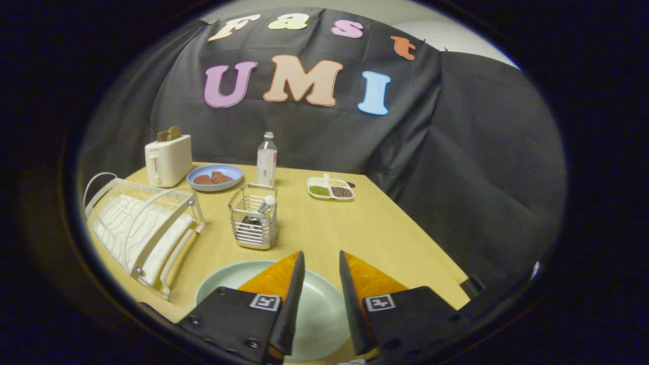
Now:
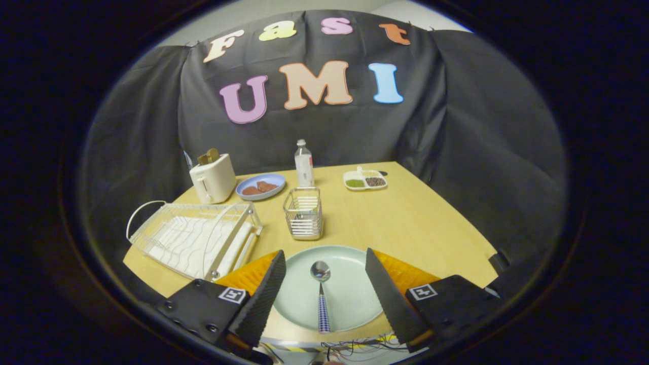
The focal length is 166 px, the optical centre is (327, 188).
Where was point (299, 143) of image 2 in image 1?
[266, 135]
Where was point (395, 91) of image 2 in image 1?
[381, 103]
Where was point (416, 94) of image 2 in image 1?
[402, 109]
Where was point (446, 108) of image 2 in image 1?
[428, 129]
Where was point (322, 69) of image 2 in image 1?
[315, 66]
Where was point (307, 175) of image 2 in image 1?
[267, 172]
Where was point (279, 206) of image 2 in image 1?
[225, 202]
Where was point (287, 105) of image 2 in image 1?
[266, 96]
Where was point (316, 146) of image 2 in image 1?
[285, 145]
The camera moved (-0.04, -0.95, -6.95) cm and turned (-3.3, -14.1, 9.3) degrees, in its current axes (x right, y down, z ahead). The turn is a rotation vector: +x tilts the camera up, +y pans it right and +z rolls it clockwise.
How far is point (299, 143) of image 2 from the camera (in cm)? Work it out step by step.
In image 1: (266, 135)
Lens distortion: too large to triangulate
Depth ≈ 56.1 cm
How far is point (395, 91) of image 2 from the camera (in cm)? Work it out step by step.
In image 1: (381, 103)
Lens distortion: too large to triangulate
Depth ≈ 70.6 cm
